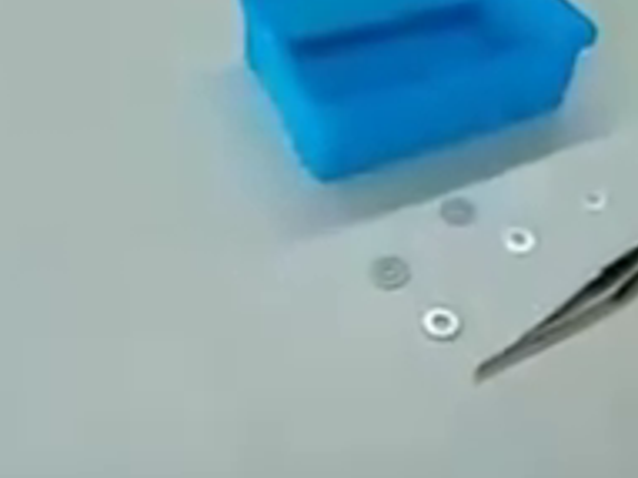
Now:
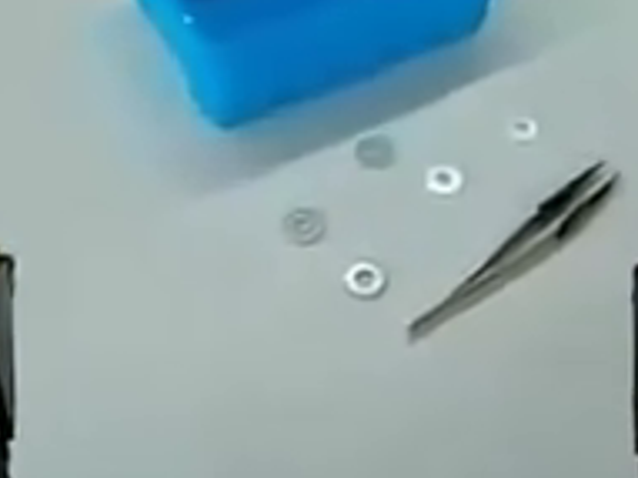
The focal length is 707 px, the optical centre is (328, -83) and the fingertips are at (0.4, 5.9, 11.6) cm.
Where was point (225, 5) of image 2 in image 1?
[330, 69]
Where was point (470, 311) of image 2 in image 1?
[534, 358]
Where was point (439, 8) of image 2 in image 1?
[524, 84]
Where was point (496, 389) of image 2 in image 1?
[552, 429]
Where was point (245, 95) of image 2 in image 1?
[345, 153]
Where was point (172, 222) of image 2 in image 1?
[264, 265]
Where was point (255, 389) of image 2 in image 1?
[333, 416]
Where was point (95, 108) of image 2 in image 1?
[199, 156]
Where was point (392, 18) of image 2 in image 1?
[480, 91]
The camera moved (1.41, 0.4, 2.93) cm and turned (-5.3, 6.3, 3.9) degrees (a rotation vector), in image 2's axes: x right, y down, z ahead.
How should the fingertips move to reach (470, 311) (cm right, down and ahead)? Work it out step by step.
Same point in image 1: (534, 358)
Lens distortion: too large to triangulate
Depth by eye ≈ 23.1 cm
Right of the camera ≈ 5.3 cm
Down from the camera ≈ 14.7 cm
From the fingertips = (right, down, depth) - fingertips = (5.3, 14.7, 23.1) - (0.4, 5.9, 11.6) = (4.9, 8.8, 11.5) cm
Would the fingertips close on that exact spot? no
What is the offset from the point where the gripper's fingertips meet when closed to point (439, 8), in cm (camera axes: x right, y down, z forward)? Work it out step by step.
Same point in image 1: (524, 84)
Lens distortion: too large to triangulate
Depth by eye ≈ 33.9 cm
Right of the camera = (x - centre x) × depth / focal length = (439 - 328) × 33.9 / 707 = 5.3 cm
Down from the camera = (y - centre y) × depth / focal length = (8 - (-83)) × 33.9 / 707 = 4.4 cm
From the fingertips = (right, down, depth) - fingertips = (5.3, 4.4, 33.9) - (0.4, 5.9, 11.6) = (4.9, -1.5, 22.3) cm
Would the fingertips close on that exact spot? no
